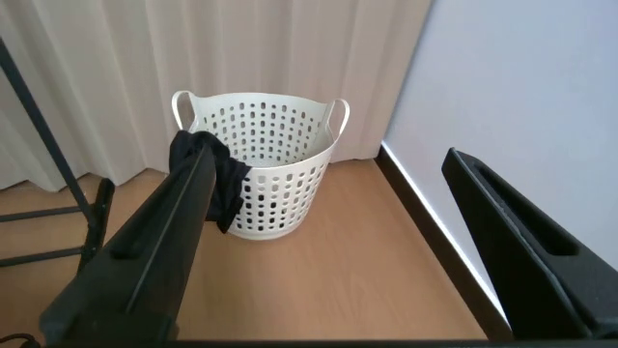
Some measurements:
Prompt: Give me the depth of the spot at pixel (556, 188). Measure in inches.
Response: roughly 25.6 in

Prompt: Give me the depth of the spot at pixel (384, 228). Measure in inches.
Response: roughly 41.9 in

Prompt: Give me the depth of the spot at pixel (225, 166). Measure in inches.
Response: roughly 27.4 in

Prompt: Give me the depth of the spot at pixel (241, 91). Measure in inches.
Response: roughly 38.2 in

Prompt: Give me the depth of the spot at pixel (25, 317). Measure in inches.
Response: roughly 28.9 in

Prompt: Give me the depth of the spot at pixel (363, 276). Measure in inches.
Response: roughly 36.1 in

